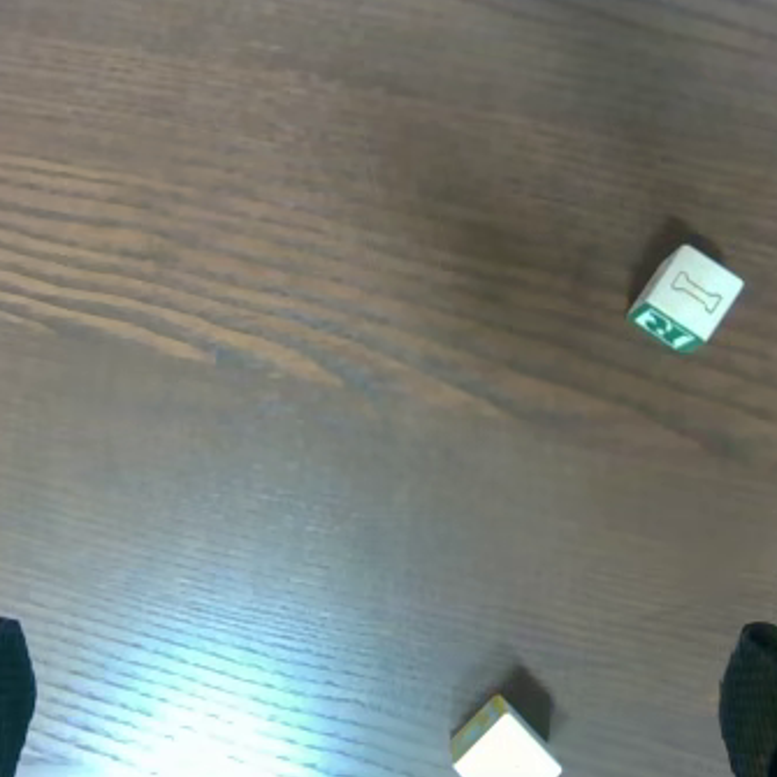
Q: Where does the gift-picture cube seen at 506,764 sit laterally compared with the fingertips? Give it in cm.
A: 5.2 cm right
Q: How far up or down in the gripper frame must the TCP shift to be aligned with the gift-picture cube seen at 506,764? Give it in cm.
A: 18.1 cm down
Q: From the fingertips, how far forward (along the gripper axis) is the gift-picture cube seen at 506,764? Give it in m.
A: 0.124 m
